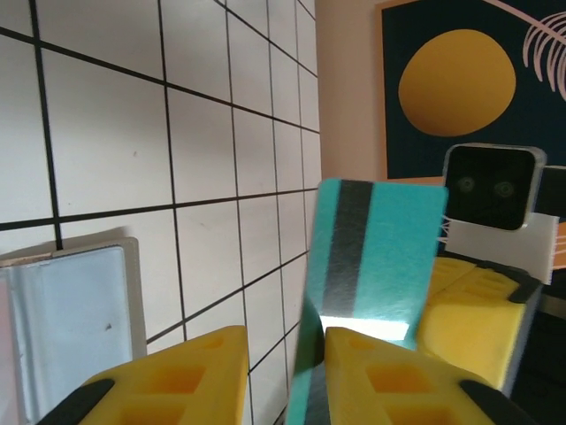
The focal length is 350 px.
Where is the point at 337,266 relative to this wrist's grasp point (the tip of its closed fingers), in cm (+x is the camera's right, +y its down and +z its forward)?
(1.5, -1.9, 0.7)

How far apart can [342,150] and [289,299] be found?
311 mm

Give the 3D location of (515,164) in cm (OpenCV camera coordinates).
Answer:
(11.5, -2.5, 17.1)

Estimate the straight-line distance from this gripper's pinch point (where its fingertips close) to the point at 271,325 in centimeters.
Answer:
37.2

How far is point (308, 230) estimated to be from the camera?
58.0 cm

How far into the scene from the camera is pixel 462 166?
187 mm

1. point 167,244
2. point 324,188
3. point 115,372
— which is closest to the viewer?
point 115,372

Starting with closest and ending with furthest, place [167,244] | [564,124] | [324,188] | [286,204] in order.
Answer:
[324,188] < [167,244] < [286,204] < [564,124]

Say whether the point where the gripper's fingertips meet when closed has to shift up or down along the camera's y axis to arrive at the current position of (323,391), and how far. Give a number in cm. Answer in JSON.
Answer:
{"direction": "down", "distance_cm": 1.8}

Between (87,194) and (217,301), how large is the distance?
0.563 ft

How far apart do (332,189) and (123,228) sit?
19.3 centimetres

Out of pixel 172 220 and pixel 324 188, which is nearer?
pixel 324 188

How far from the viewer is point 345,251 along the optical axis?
10.1 cm

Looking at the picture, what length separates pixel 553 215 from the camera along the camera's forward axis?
0.549ft

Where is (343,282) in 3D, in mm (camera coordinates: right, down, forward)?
(18, 20, 102)

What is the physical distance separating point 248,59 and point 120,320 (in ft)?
1.015

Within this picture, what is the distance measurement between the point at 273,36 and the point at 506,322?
450 mm

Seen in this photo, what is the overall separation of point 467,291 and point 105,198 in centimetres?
21.6

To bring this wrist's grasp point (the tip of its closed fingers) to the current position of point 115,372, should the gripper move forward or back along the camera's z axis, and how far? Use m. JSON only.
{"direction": "back", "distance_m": 0.026}

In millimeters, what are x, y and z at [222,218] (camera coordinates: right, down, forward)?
(-60, 4, 355)

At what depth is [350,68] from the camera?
65.5cm

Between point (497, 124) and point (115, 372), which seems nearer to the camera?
point (115, 372)

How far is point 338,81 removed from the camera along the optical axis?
663 millimetres

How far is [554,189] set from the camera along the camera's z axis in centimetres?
16.6

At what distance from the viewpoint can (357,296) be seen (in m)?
0.104

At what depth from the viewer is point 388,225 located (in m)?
0.103

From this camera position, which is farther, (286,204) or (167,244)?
(286,204)
